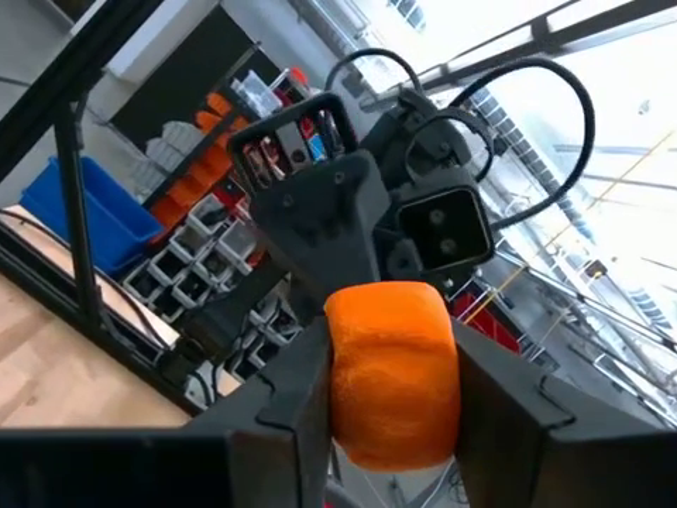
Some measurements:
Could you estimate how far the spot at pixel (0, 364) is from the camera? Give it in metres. 0.504 metres.
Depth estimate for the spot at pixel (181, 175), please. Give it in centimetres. 285.1 centimetres.
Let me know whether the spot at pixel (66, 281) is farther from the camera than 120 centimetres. No.
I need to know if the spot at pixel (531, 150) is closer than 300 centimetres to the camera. No.
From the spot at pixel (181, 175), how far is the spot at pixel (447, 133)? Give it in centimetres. 279.7 centimetres.
